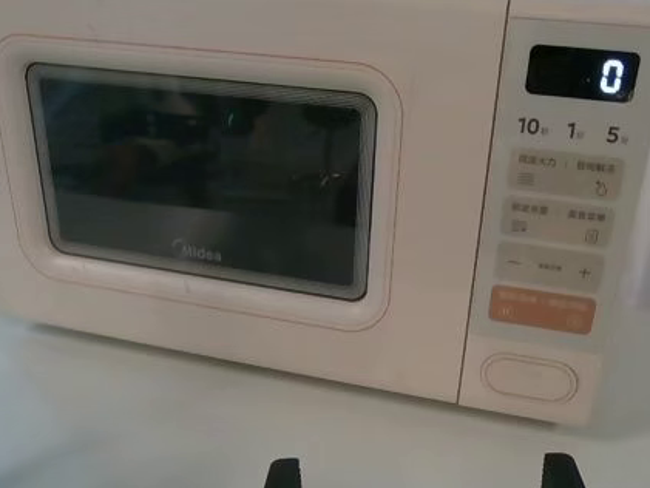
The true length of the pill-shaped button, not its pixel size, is 57 mm.
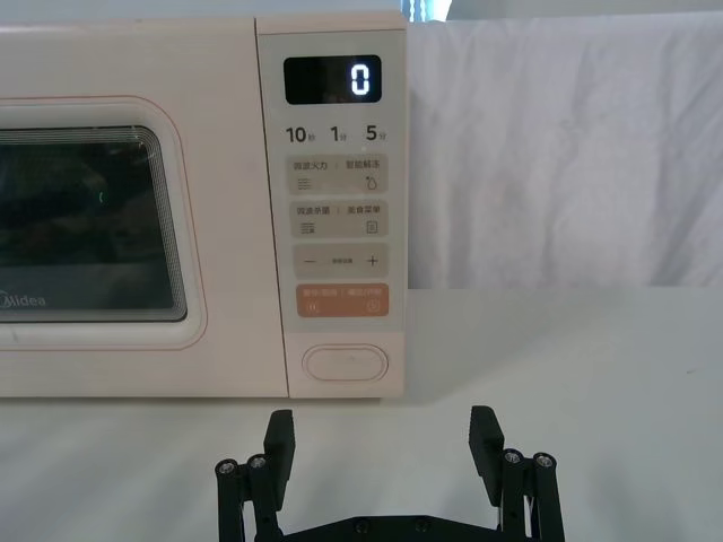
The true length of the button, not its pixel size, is 57 mm.
